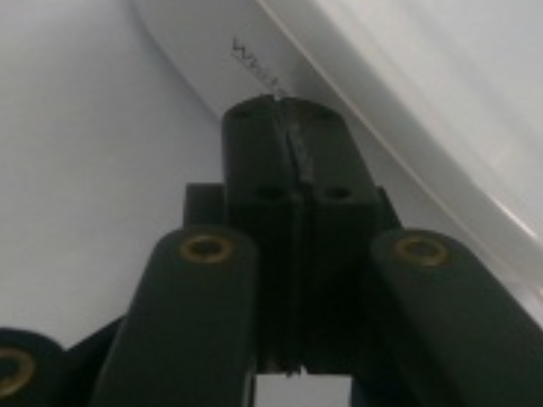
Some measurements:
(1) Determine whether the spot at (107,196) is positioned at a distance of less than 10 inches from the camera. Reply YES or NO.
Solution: YES.
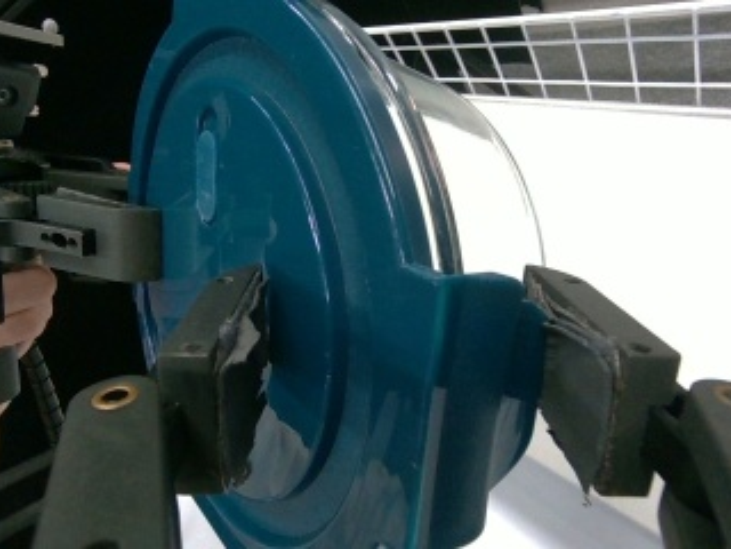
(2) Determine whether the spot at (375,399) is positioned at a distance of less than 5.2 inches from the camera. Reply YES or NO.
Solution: YES.
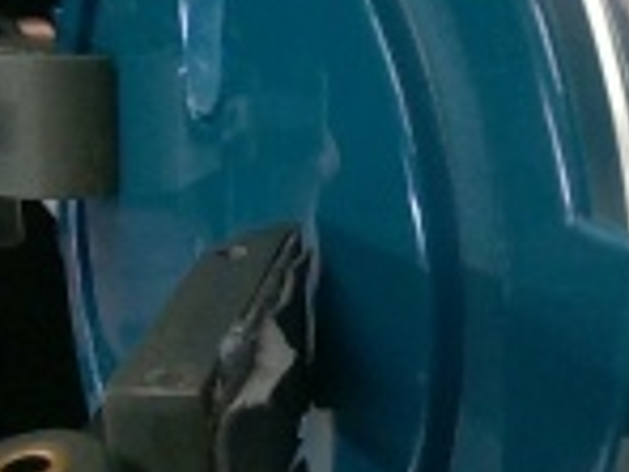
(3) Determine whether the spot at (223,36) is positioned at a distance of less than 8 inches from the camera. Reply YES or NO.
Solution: YES.
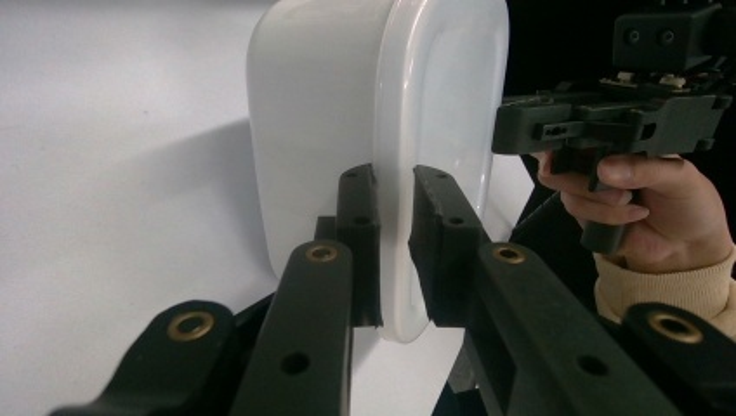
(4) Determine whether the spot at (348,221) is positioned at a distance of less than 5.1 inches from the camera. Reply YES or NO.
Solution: YES.
